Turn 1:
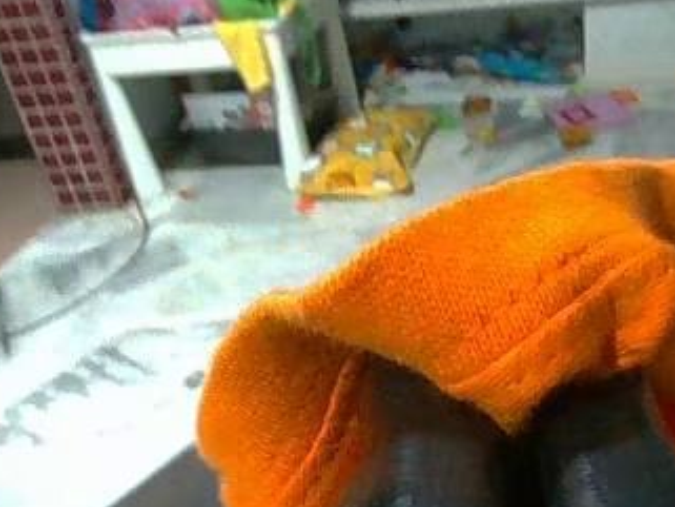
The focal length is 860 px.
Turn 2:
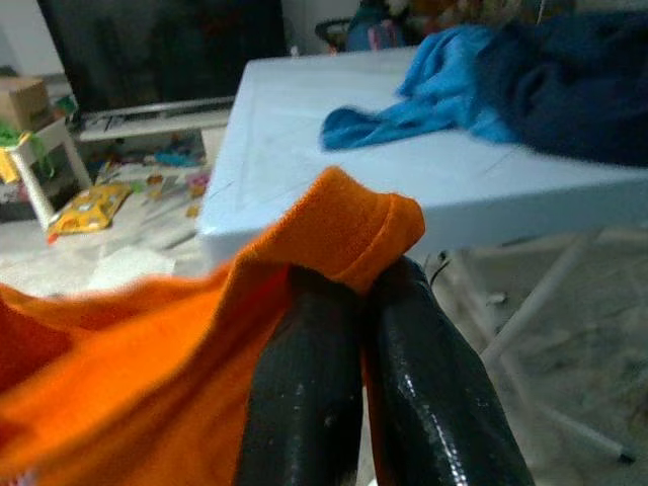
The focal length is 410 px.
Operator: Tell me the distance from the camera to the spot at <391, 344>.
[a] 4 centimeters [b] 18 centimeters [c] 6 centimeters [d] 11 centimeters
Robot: [c] 6 centimeters
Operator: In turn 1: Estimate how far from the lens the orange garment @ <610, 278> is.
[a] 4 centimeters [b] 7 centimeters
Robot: [b] 7 centimeters
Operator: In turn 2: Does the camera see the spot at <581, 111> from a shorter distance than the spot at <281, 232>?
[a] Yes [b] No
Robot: [b] No
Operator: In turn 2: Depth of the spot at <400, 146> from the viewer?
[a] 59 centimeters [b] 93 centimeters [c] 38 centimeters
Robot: [c] 38 centimeters
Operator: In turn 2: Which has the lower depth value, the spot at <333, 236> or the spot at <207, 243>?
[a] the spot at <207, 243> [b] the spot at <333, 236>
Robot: [b] the spot at <333, 236>
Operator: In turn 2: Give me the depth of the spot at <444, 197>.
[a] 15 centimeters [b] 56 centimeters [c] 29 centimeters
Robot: [c] 29 centimeters
